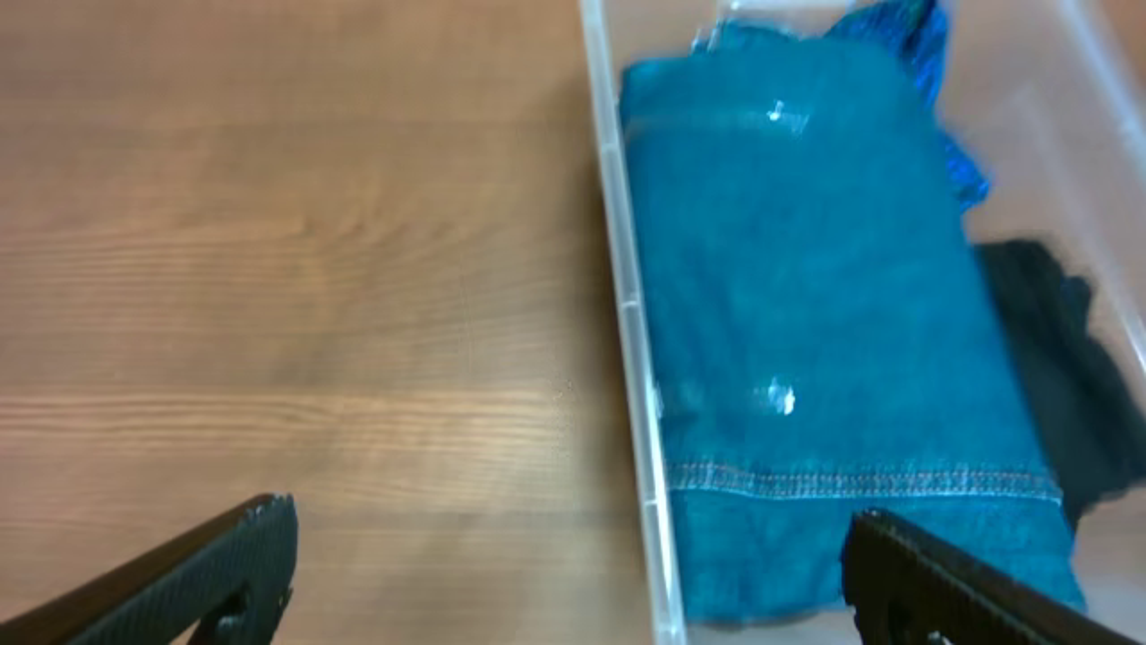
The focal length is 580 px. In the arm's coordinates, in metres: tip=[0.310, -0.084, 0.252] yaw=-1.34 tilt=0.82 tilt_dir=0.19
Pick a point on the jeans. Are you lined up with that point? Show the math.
Jeans: at (824, 323)
Going straight down, the gripper lands at: (550, 539)
Gap right in the image ≈ 0.122 m
Gap up in the image ≈ 0.094 m
Image right, in the arm's axes = (cos(yaw), sin(yaw)) = (cos(-1.34), sin(-1.34)) = (0.229, -0.973)
Image up, in the arm's axes = (-sin(yaw), cos(yaw)) = (0.973, 0.229)
Move = gap right × image right + gap up × image up = 0.122 × (0.229, -0.973) + 0.094 × (0.973, 0.229) = (0.119, -0.097) m
Goal = tip + move = (0.310, -0.084) + (0.119, -0.097) = (0.429, -0.181) m
Length of the move = √(0.119² + (-0.097)²) = 0.154 m
Lined up (within 0.02 m)? 0.154 ≥ 0.02, so no
